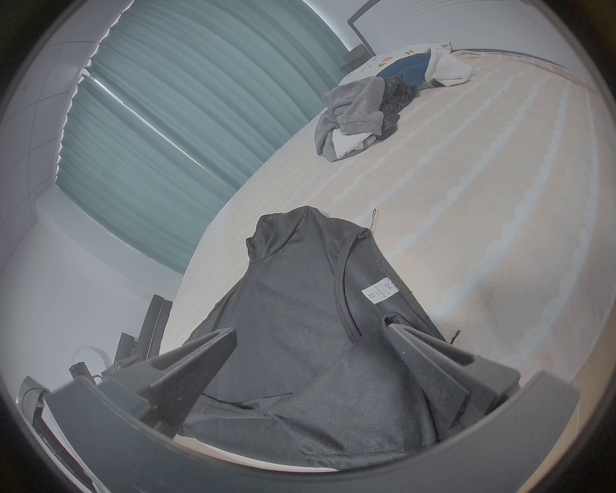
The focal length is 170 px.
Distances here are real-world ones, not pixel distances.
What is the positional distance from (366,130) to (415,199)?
19.9 cm

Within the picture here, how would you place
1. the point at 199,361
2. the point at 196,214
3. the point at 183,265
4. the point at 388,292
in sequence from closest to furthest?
1. the point at 199,361
2. the point at 388,292
3. the point at 196,214
4. the point at 183,265

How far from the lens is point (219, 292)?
1.383 ft

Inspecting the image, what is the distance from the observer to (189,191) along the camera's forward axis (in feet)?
4.83

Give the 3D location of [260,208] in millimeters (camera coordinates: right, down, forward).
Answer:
(-162, -132, 553)

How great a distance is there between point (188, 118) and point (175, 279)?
2.11 metres

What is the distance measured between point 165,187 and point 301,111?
1562 millimetres

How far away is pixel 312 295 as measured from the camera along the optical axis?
0.21m

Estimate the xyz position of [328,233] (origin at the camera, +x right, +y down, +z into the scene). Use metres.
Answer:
(0.030, -0.019, 0.245)

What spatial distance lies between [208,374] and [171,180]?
2.01 m

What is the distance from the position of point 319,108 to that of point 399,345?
5.622 feet

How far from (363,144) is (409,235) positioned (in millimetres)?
253

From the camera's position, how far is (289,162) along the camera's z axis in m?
0.65

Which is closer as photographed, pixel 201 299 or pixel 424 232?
pixel 424 232

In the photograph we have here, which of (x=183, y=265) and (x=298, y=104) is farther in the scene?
(x=183, y=265)

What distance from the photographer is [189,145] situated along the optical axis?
3.897 feet

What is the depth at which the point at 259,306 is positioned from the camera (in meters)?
0.27

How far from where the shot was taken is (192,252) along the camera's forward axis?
1.99 m

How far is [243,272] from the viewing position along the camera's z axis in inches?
14.96

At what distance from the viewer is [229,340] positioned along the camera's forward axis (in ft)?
0.27

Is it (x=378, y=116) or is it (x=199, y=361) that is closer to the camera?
(x=199, y=361)

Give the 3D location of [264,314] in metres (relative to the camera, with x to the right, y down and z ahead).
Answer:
(-0.068, 0.107, 0.250)

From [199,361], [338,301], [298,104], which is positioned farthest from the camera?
[298,104]
